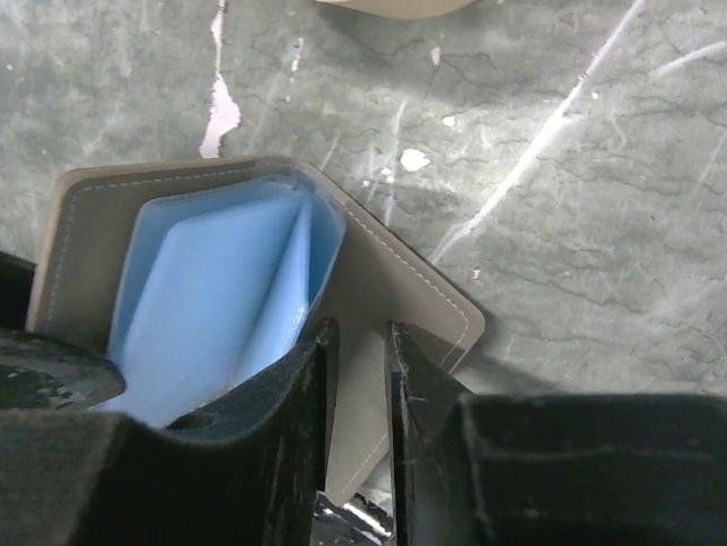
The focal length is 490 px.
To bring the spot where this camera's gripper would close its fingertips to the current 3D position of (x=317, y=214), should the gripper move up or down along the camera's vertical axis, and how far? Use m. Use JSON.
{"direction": "up", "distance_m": 0.037}

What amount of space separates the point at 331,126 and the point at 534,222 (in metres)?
0.071

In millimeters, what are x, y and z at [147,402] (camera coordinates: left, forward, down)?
(68, 158, 41)

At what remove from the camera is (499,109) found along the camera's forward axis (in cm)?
12.8

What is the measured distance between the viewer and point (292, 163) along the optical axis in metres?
0.171

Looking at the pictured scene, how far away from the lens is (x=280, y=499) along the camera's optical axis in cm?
7.2

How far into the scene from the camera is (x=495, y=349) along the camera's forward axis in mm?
147

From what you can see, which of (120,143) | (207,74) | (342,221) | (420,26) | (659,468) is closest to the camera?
(659,468)

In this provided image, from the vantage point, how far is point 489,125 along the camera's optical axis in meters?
0.131

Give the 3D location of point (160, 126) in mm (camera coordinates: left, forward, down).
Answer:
(83, 203, -60)

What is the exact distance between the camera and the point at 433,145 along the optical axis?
0.462 feet

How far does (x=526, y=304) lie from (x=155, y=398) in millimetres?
119

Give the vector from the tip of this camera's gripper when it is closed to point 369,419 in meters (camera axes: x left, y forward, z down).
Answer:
(-0.003, 0.035, 0.037)

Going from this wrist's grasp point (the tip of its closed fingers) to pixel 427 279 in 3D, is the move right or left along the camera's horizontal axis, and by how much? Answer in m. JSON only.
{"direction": "right", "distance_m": 0.020}

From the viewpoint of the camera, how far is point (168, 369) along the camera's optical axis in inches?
6.22

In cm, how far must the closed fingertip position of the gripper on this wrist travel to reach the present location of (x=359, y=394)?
4.4

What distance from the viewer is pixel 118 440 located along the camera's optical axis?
3.6 cm

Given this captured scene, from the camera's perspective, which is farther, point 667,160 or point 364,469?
point 364,469

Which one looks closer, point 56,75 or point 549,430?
point 549,430

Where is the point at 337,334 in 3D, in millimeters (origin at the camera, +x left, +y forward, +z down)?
(9, 171, 21)

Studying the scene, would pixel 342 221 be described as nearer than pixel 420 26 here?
No

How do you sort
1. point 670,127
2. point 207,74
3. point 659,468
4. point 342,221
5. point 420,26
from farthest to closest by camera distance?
point 207,74 → point 342,221 → point 420,26 → point 670,127 → point 659,468

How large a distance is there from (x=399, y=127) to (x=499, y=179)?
0.111 ft

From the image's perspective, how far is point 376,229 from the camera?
157mm

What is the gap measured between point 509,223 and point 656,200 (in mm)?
36

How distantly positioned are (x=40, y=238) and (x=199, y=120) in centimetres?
16.1

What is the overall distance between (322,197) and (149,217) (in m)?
0.051
